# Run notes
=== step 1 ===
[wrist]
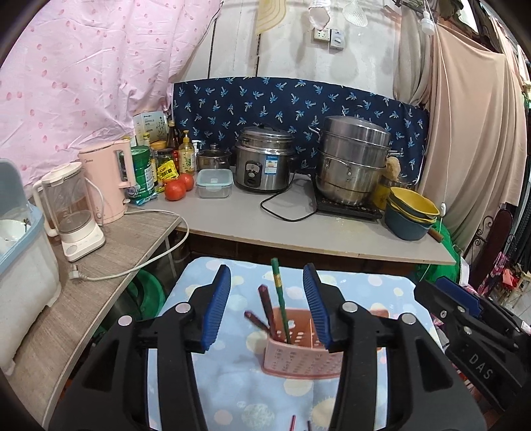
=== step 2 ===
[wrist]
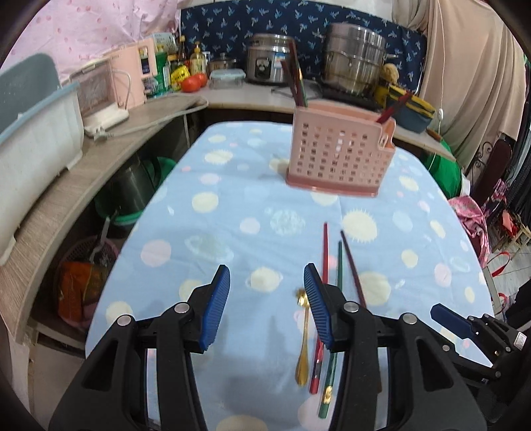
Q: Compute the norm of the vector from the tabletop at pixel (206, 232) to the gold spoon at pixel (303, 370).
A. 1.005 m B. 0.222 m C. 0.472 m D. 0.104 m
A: B
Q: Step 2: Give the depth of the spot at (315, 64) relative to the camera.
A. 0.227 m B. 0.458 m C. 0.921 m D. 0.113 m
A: C
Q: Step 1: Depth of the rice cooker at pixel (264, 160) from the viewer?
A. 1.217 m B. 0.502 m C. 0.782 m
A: C
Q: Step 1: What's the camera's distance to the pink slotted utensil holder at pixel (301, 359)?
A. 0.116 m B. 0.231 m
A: B
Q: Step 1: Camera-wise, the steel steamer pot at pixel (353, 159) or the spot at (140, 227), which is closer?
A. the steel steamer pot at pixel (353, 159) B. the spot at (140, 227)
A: B
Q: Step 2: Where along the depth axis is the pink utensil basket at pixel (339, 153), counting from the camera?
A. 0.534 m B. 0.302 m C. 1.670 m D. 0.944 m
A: B
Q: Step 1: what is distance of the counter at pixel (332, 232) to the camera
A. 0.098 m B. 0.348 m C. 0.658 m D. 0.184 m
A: C
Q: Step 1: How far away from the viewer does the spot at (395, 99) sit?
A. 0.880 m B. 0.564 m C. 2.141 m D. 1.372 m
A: A
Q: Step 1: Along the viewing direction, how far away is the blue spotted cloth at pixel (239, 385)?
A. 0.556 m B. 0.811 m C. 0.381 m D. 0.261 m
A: D
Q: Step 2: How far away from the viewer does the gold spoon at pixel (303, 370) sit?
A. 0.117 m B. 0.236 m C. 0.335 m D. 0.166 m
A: D
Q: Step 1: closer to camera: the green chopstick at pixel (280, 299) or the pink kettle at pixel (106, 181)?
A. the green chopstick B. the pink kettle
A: A
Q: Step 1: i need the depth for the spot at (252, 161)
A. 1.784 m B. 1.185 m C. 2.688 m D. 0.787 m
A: D
